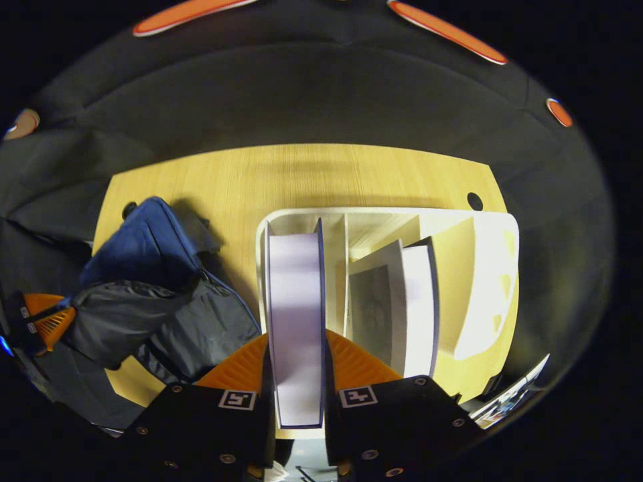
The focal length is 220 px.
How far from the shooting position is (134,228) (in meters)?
0.25

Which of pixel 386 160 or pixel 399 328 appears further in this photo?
pixel 386 160

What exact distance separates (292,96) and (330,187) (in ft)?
0.72

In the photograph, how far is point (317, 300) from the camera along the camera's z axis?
0.401ft

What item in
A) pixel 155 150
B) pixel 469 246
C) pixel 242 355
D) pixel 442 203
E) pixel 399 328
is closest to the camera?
pixel 242 355

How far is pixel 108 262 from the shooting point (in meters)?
0.23

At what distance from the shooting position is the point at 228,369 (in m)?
0.09

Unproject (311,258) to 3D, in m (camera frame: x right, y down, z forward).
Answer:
(-0.006, 0.012, 0.129)

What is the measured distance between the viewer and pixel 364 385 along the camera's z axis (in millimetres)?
74

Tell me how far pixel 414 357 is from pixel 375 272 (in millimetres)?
97

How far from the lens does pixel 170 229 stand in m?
0.27

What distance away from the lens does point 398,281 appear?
0.511 ft

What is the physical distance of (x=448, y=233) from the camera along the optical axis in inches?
10.53

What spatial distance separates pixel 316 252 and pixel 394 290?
7.8cm

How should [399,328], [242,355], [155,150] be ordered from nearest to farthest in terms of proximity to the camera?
[242,355] → [399,328] → [155,150]

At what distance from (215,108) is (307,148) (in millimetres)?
232

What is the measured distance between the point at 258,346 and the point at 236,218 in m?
0.32

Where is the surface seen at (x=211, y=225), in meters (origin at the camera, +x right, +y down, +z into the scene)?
(-0.212, -0.036, 0.381)

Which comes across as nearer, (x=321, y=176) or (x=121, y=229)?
(x=121, y=229)

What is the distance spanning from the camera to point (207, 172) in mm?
405

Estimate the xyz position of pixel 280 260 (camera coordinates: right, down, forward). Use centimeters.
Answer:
(-2.5, 1.3, 12.7)

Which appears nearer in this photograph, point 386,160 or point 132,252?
point 132,252
